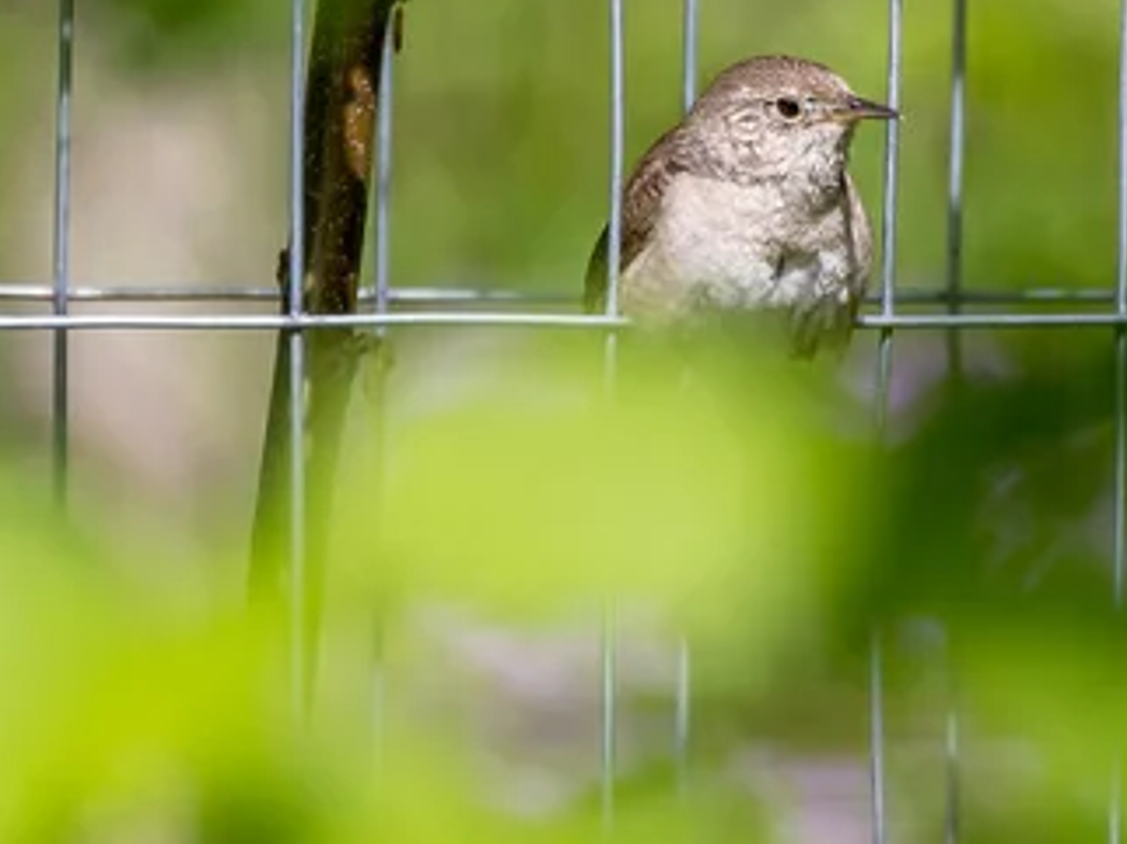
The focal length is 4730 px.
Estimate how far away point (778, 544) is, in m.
0.470
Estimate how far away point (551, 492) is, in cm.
46.7
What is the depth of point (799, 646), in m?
0.468
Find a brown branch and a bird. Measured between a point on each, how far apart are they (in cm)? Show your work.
Brown branch: at (334, 229), depth ≈ 83.8 cm
Bird: at (747, 211), depth ≈ 101.9 cm
Offset across the image ≈ 6.7 cm
Depth offset = 101.9 - 83.8 = 18.1 cm
Straight-line distance = √(offset across the image² + depth offset²) = √(6.7² + 18.1²) = 19.3 cm
